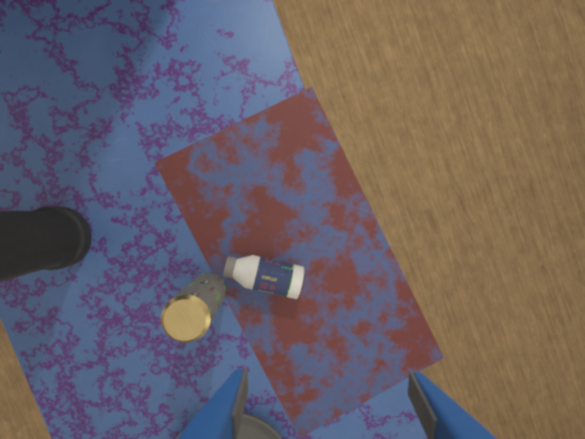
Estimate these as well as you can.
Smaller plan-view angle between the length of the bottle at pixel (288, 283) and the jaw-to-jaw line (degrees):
14
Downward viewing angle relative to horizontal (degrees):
85
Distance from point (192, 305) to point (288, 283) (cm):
13.9
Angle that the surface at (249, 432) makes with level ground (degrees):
0
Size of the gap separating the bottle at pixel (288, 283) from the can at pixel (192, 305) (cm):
0.9
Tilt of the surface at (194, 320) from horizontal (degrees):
0
